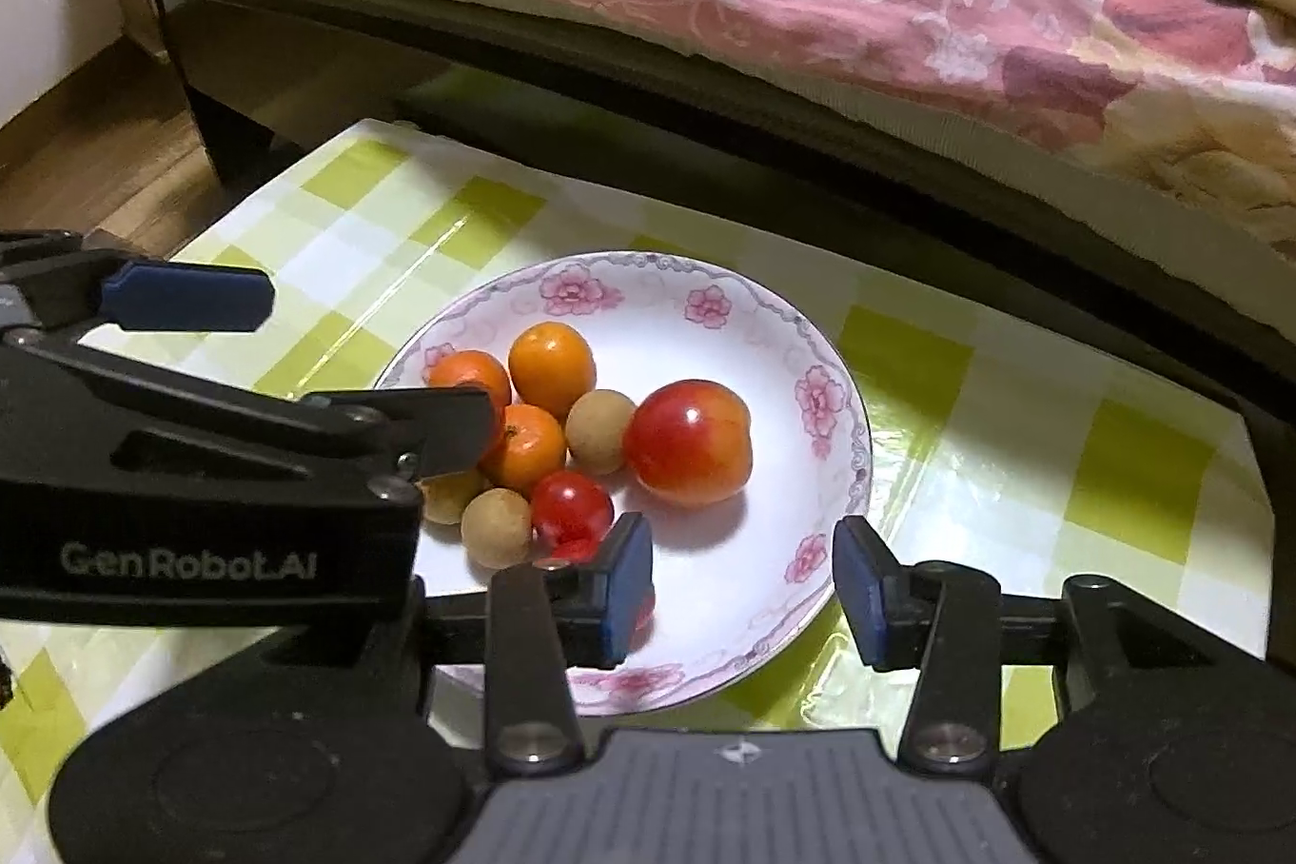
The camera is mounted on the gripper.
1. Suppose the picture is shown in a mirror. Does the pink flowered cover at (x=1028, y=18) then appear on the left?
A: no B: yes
B
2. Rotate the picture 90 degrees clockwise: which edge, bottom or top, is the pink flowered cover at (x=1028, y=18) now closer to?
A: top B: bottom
B
